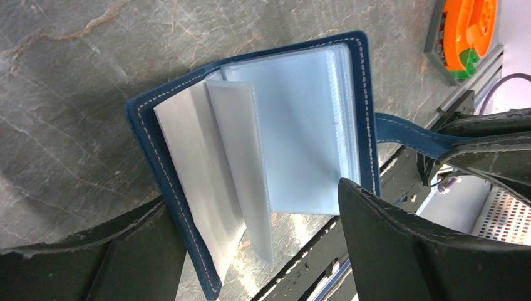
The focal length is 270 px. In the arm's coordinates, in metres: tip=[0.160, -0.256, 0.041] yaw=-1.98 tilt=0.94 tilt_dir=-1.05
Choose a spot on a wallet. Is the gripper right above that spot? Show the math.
Wallet: pixel (255, 130)
Where the gripper would land: (265, 184)
Offset right in the picture ≈ -0.019 m
Offset up in the picture ≈ 0.033 m
Picture right, in the arm's axes = (cos(yaw), sin(yaw)) = (cos(-1.98), sin(-1.98)) = (-0.398, -0.917)
Picture up, in the arm's axes = (-sin(yaw), cos(yaw)) = (0.917, -0.398)
Move = offset right · picture right + offset up · picture up = -0.019 · (-0.398, -0.917) + 0.033 · (0.917, -0.398) = (0.038, 0.004) m
Target = tip + move = (0.160, -0.256) + (0.038, 0.004) = (0.198, -0.252) m
Length of the move = √(0.038² + 0.004²) = 0.038 m
Lined up (within 0.02 m)? 0.038 ≥ 0.02, so no
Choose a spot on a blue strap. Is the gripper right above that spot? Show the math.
Blue strap: pixel (432, 143)
Where the gripper would land: (265, 184)
Offset right in the picture ≈ 0.048 m
Offset up in the picture ≈ 0.026 m
Picture right, in the arm's axes = (cos(yaw), sin(yaw)) = (cos(-1.98), sin(-1.98)) = (-0.398, -0.917)
Picture up, in the arm's axes = (-sin(yaw), cos(yaw)) = (0.917, -0.398)
Move = offset right · picture right + offset up · picture up = 0.048 · (-0.398, -0.917) + 0.026 · (0.917, -0.398) = (0.005, -0.054) m
Target = tip + move = (0.160, -0.256) + (0.005, -0.054) = (0.165, -0.310) m
Length of the move = √(0.005² + (-0.054)²) = 0.054 m
Lined up (within 0.02 m)? 0.054 ≥ 0.02, so no
